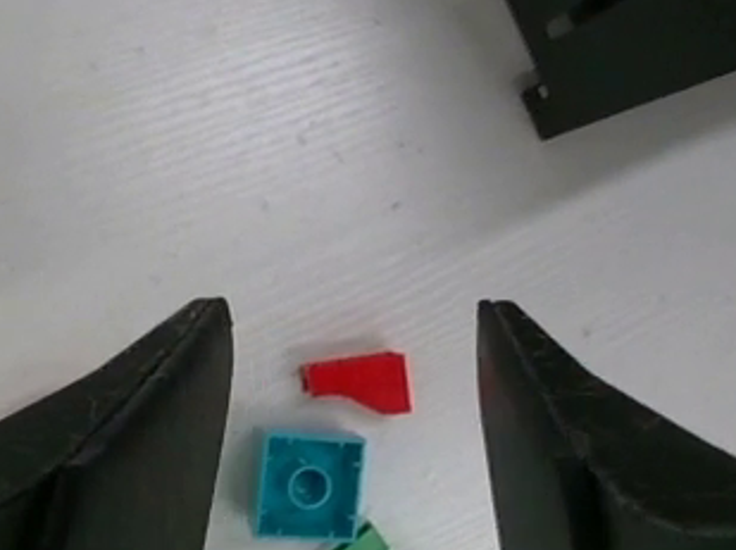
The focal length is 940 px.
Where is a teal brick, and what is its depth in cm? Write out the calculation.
Location: (310, 482)
Endpoints: (253, 483), (362, 487)
Apparent size = √((362 − 253)² + (487 − 483)²) = 109 px
Physical size ≈ 3.4 cm
Distance from the camera = focal length × physical size / apparent size = 940 × 3.4 / 109 = 29.3 cm
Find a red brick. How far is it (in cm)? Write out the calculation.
Location: (358, 382)
Endpoints: (301, 383), (410, 383)
Apparent size = 410 − 301 = 109 px
Physical size ≈ 3.5 cm
Distance from the camera = focal length × physical size / apparent size = 940 × 3.5 / 109 = 30.2 cm
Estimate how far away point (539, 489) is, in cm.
9.0
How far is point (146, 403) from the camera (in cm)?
10.2
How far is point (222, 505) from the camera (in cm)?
29.7
